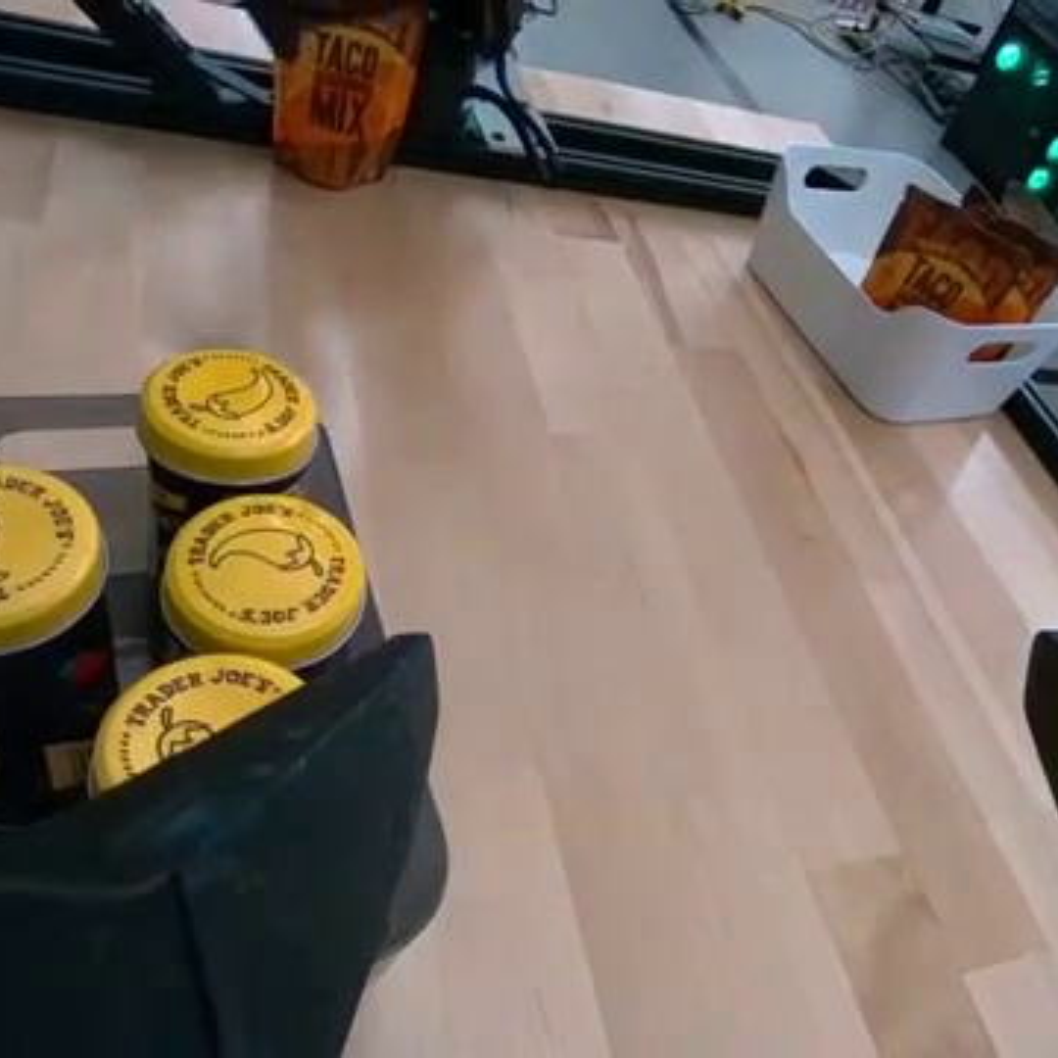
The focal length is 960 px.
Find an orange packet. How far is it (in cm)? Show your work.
Pixel: (368, 92)
Endpoints: (277, 94), (412, 94)
Span in the image = 412 - 277 = 135 px
Actual span ≈ 7.7 cm
Depth = focal length · actual span / span in the image = 960 · 7.7 / 135 = 54.8 cm
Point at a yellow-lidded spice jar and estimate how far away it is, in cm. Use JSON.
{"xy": [207, 689], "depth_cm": 21.7}
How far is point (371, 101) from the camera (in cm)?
55.3
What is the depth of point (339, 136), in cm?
55.8
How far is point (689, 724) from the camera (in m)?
0.393
